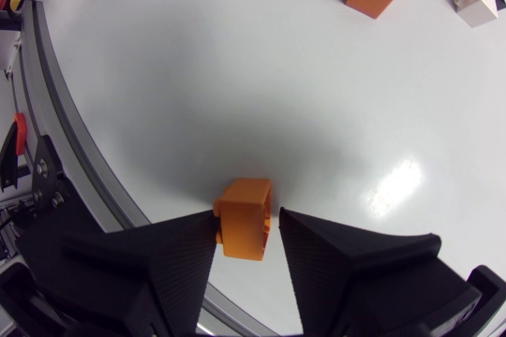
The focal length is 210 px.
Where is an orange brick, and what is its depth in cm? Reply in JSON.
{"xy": [242, 214], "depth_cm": 9.5}
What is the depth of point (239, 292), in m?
0.140
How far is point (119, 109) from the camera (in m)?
0.126
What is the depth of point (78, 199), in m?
0.099
